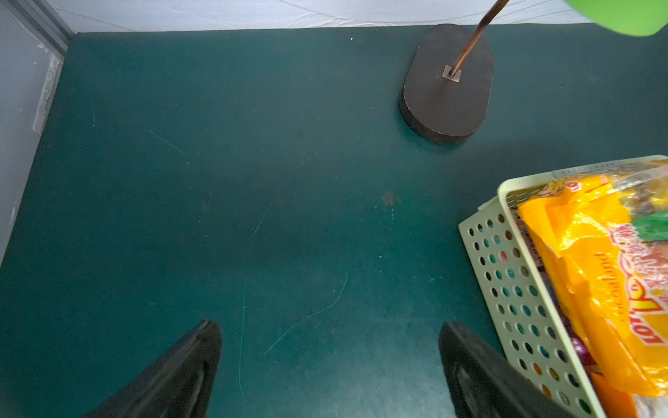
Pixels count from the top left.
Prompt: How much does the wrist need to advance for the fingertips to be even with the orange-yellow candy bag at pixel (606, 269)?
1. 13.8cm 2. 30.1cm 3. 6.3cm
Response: 3

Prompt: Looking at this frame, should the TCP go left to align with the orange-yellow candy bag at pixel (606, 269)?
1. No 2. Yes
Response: 1

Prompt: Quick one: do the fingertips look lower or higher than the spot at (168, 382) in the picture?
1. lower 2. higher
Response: 2

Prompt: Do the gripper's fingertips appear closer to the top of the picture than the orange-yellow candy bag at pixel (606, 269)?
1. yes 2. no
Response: 2

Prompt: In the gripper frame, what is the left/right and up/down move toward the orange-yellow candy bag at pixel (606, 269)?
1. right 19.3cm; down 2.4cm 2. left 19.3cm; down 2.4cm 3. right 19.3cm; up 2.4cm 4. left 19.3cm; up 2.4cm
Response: 1

